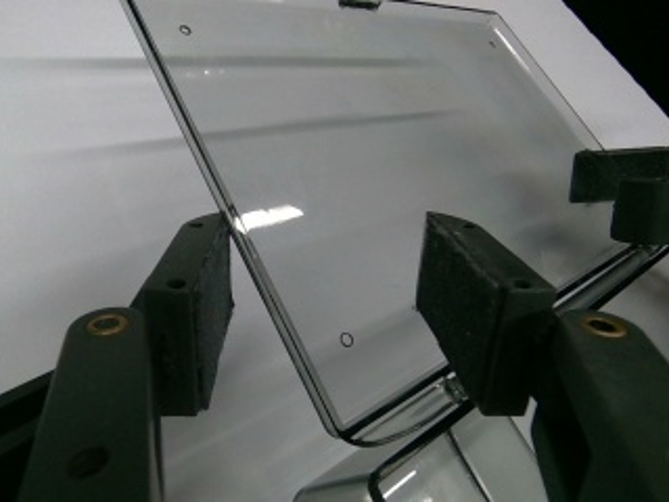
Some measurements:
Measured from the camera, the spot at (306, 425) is 13cm away.
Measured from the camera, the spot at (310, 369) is 13cm away.
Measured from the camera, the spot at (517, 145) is 28cm away.
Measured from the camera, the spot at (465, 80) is 28cm away.
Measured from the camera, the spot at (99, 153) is 13cm away.
